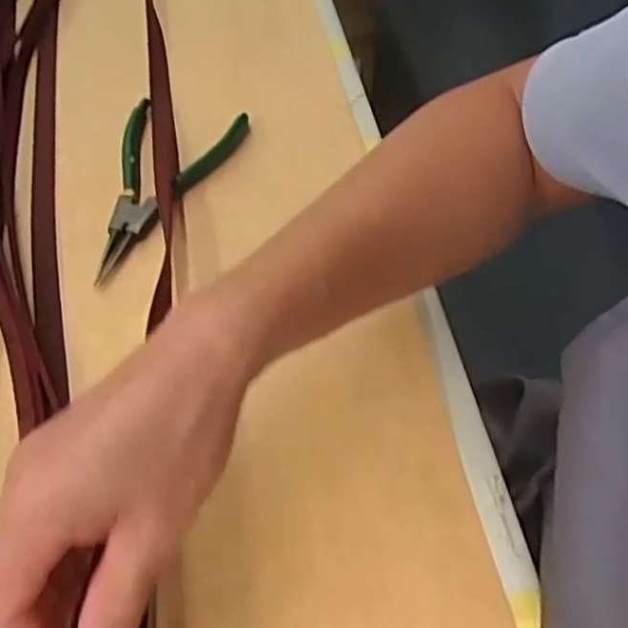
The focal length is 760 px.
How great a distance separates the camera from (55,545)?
25.5cm

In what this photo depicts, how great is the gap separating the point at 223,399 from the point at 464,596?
157 mm

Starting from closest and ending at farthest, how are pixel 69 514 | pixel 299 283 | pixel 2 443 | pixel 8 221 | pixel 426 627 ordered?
pixel 69 514
pixel 299 283
pixel 426 627
pixel 2 443
pixel 8 221

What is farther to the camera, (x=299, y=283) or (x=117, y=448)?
(x=299, y=283)

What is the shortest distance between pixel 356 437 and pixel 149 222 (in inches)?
7.67

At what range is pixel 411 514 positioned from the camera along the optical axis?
0.372 m

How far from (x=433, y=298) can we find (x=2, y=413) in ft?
0.775

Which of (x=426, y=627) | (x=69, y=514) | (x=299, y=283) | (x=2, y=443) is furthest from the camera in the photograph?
(x=2, y=443)

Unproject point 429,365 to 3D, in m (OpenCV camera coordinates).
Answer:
(0.058, 0.026, 0.396)

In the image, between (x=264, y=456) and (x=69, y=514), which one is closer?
(x=69, y=514)

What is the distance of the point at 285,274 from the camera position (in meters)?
0.296

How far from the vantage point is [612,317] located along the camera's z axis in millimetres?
287

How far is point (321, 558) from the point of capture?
362 mm

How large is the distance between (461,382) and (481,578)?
0.094m

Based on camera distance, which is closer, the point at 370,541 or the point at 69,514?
the point at 69,514

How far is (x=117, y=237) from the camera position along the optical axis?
0.476 m

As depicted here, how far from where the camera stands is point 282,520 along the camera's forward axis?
37.2 centimetres

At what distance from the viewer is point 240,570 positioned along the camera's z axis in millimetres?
358

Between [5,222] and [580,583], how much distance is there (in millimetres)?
373

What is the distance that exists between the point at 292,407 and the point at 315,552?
0.072 meters

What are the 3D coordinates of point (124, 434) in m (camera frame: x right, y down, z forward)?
(-0.066, 0.042, 0.259)

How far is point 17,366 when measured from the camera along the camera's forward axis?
16.13 inches

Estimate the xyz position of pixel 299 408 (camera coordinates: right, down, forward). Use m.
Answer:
(-0.008, 0.049, 0.395)
